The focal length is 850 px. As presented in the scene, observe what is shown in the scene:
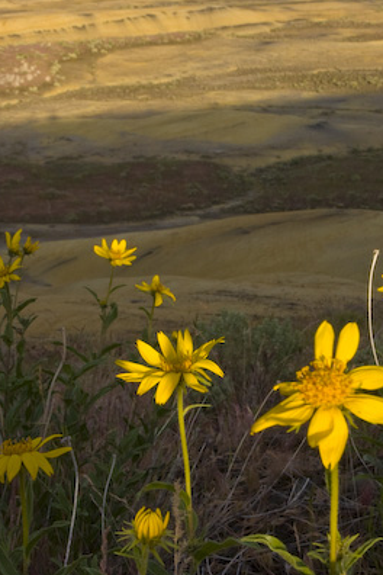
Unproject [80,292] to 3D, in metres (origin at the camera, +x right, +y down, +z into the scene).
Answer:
(-1.44, 0.05, 11.36)

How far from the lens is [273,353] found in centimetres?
530

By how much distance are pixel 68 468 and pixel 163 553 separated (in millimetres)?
409

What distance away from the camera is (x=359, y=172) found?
21086mm

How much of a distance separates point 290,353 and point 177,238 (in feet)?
31.2

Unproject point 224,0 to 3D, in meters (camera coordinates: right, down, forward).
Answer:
(1.84, -16.66, 47.96)

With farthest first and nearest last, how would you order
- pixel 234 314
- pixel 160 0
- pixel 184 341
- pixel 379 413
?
pixel 160 0
pixel 234 314
pixel 184 341
pixel 379 413

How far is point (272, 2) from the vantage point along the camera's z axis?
4803 cm

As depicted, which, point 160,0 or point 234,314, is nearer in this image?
point 234,314

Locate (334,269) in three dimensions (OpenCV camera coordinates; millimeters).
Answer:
(2050, -258, 12100)

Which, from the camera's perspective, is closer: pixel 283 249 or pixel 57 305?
pixel 57 305

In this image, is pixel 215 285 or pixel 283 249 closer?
pixel 215 285

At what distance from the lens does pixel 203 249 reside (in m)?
13.7

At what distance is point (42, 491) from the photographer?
2.38 meters

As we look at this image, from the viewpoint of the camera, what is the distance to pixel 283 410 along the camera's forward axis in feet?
3.96

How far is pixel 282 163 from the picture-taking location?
73.9 ft

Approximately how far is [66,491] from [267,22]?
44612mm

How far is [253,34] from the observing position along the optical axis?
42.3 m

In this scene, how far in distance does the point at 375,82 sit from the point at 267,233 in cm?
2030

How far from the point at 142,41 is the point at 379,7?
14.7 m

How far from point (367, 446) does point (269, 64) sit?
115ft

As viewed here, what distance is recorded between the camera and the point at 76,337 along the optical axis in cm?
758

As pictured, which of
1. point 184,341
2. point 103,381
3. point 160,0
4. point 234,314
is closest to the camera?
point 184,341
